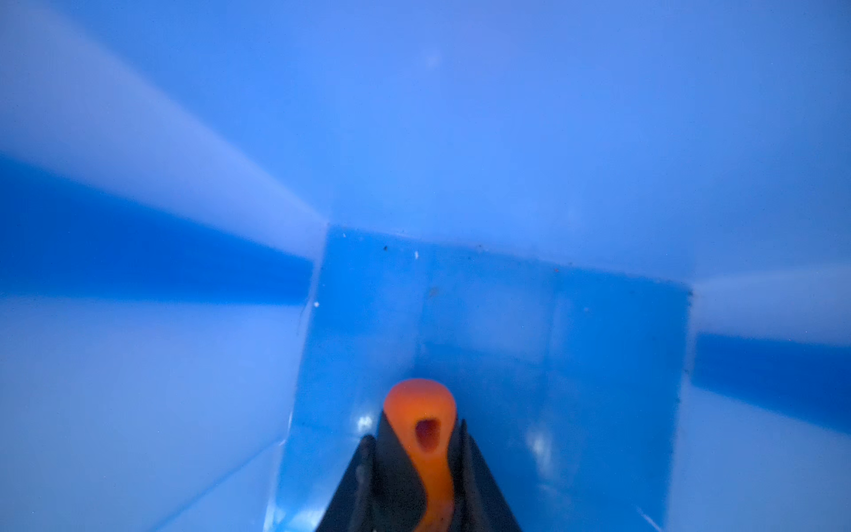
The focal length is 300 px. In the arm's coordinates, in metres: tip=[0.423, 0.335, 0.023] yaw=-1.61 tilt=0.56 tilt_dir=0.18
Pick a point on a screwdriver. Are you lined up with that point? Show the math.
Screwdriver: at (421, 415)
Going straight down, the gripper lands at: (414, 448)
Offset right in the image: about 0.003 m
Offset up in the image: about 0.015 m
Image right, in the arm's axes = (cos(yaw), sin(yaw)) = (cos(-1.61), sin(-1.61)) = (-0.039, -0.999)
Image up, in the arm's axes = (-sin(yaw), cos(yaw)) = (0.999, -0.039)
Move = offset right * image right + offset up * image up = 0.003 * (-0.039, -0.999) + 0.015 * (0.999, -0.039) = (0.015, -0.004) m
Goal = tip + move = (0.423, 0.335) + (0.015, -0.004) = (0.438, 0.331) m
Length of the move = sqrt(0.015^2 + (-0.004)^2) = 0.016 m
Lined up (within 0.02 m)? 0.016 < 0.02, so yes
